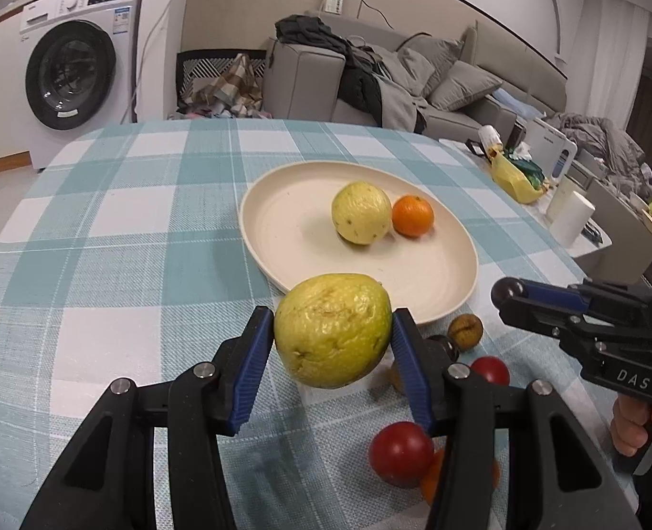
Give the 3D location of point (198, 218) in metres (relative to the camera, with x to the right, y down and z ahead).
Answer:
(-0.107, -0.037, 0.228)

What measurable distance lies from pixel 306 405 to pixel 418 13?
2.144 metres

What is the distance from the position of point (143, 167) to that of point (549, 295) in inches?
15.26

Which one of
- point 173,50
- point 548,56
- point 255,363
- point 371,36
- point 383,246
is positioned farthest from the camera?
point 548,56

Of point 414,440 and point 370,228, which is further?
point 370,228

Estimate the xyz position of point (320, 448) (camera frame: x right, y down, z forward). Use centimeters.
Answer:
(-0.3, 9.3, 12.8)

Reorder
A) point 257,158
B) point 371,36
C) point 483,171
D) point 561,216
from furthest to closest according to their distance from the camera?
1. point 371,36
2. point 483,171
3. point 561,216
4. point 257,158

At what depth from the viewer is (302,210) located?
0.841 feet

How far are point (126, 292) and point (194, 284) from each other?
5.0 cm

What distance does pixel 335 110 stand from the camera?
3.380 ft

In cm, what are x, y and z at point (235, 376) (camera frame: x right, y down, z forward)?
(-2.7, 3.3, 8.0)

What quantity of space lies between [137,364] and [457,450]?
15.8cm

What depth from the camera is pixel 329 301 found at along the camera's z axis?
10.7 centimetres

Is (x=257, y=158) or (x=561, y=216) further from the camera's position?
(x=561, y=216)

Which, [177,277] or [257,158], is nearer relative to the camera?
[177,277]

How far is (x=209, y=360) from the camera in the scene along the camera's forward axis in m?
0.149

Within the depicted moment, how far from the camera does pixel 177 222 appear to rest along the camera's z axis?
8.67 inches

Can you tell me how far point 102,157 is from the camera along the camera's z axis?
0.264 m

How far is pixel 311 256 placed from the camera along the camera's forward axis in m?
0.220

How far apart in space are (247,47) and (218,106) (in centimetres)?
39.4

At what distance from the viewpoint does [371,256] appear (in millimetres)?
234

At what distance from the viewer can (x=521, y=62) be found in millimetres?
1622

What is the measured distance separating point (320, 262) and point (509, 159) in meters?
0.763
